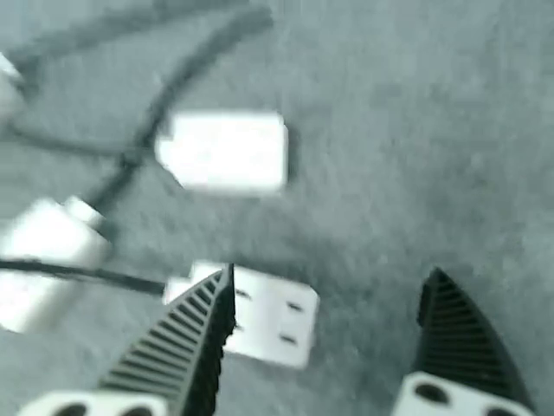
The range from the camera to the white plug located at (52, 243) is 161 millimetres.
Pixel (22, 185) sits 191 millimetres from the camera.
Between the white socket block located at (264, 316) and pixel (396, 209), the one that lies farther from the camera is pixel (396, 209).
